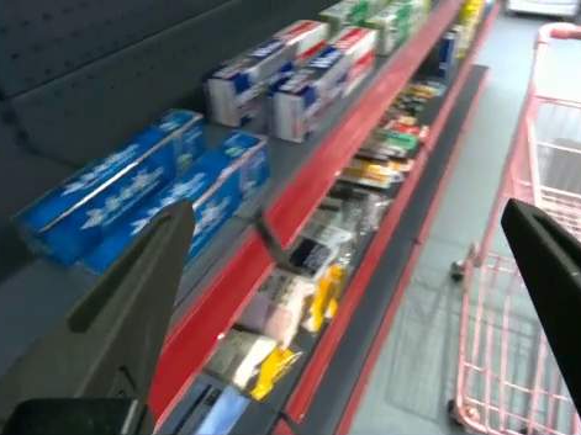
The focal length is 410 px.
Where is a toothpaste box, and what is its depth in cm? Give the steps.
Pixel: (311, 88)
Edge pixels: (287, 77), (327, 108)
Span in pixels = √((327 − 287)² + (108 − 77)²) = 51 px
True span ≈ 5.8 cm
Depth = focal length × true span / span in pixels = 410 × 5.8 / 51 = 46.6 cm
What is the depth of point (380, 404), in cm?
115.7
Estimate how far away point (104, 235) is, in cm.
34.0
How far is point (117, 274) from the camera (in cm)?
9.3
